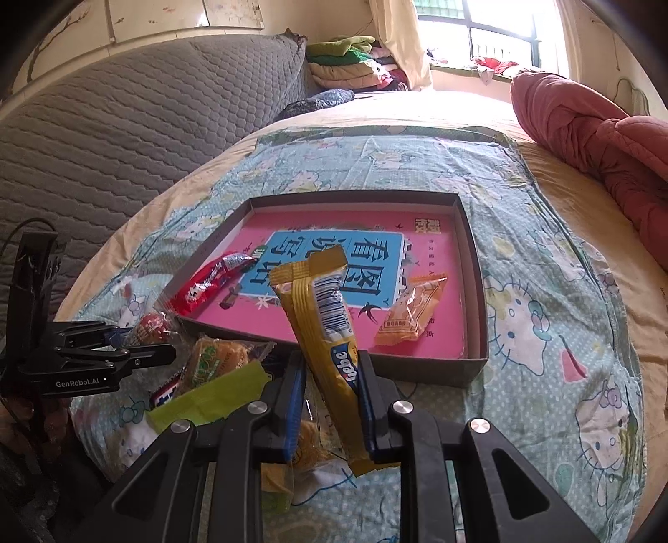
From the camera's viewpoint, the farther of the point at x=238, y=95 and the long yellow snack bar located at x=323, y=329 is the point at x=238, y=95.
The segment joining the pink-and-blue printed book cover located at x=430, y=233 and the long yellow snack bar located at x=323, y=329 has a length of 21.5 cm.
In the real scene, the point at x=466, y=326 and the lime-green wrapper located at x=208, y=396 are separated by 18.0 cm, point to point.
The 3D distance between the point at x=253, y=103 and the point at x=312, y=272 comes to 117.3 cm.
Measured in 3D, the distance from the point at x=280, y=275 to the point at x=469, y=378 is 13.4 cm.
